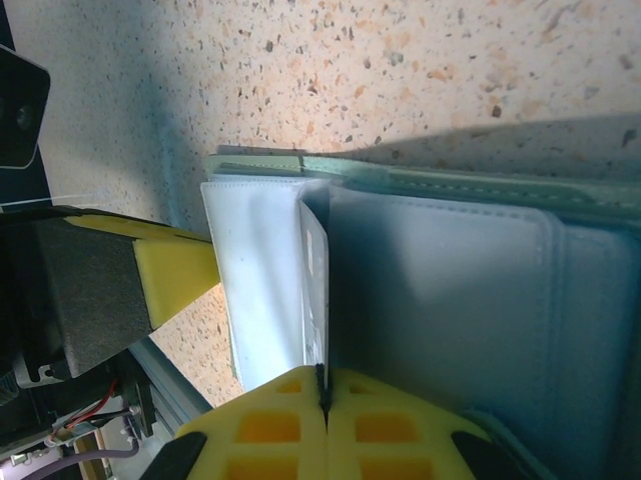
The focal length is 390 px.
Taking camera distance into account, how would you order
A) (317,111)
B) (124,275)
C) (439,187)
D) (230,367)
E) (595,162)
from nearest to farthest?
(595,162) → (439,187) → (317,111) → (124,275) → (230,367)

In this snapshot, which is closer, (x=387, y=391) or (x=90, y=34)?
(x=387, y=391)

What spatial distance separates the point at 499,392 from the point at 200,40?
0.16 meters

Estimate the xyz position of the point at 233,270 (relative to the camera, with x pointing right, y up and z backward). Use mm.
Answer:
(-35, -10, -156)

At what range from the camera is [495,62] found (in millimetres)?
73

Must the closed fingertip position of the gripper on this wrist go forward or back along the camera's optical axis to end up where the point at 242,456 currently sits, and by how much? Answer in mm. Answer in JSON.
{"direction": "back", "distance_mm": 36}

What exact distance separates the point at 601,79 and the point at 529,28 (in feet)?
0.05

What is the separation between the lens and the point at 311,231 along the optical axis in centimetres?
10.8

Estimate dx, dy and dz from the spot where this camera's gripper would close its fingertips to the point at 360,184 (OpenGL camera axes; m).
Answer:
(0.009, 0.051, -0.013)

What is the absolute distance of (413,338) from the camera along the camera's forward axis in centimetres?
9.8

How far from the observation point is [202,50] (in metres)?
0.15

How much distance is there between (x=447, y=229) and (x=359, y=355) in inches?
1.95

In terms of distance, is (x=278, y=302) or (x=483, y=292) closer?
(x=483, y=292)

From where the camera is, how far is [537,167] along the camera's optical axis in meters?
0.07

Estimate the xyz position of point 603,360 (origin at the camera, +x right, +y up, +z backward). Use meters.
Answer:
(0.049, -0.021, -0.068)

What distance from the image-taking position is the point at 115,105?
0.25m

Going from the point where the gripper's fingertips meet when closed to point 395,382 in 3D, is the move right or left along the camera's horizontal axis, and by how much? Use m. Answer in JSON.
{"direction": "right", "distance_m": 0.018}

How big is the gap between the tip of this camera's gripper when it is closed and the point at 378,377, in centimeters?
2.3

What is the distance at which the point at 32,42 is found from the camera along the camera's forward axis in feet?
1.34

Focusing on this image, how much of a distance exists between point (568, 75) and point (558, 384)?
0.06 m

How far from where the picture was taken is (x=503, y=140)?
0.247 feet

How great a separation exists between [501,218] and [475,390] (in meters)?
0.04

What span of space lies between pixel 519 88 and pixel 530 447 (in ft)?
0.24

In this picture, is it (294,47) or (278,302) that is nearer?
(294,47)

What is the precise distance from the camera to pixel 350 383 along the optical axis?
8.1 cm

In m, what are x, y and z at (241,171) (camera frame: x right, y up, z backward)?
(-0.031, 0.028, -0.150)

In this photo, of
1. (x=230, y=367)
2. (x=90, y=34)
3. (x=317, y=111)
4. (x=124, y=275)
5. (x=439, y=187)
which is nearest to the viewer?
(x=439, y=187)
